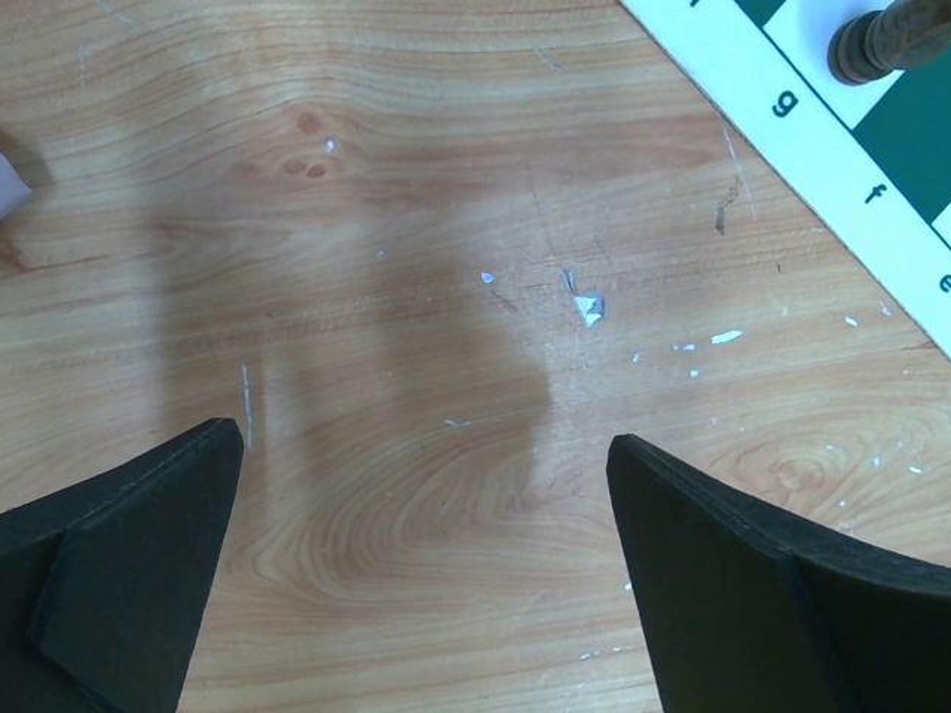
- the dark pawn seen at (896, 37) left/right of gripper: right
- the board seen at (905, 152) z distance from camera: 0.174m
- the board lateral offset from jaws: 0.131m to the right
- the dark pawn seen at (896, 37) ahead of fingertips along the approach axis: 0.071m
